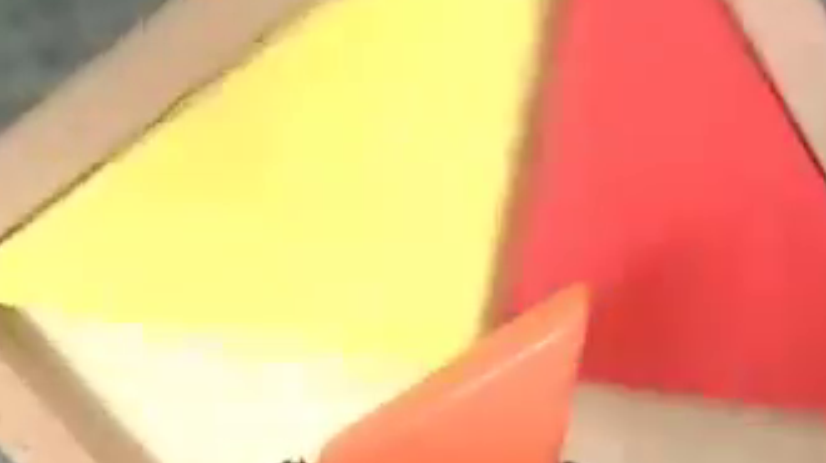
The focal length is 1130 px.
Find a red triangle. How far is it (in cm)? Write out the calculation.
Position in the image: (677, 191)
Endpoints: (507, 290), (793, 124)
Apparent size = sqrt((793 - 507)**2 + (290 - 124)**2) = 331 px
Real size ~ 4.2 cm
Depth = focal length * real size / apparent size = 1130 * 4.2 / 331 = 14.3 cm
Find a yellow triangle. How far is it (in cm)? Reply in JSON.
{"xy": [314, 208], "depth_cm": 14.6}
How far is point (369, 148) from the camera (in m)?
0.144
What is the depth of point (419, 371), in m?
0.161
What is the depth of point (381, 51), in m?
0.140
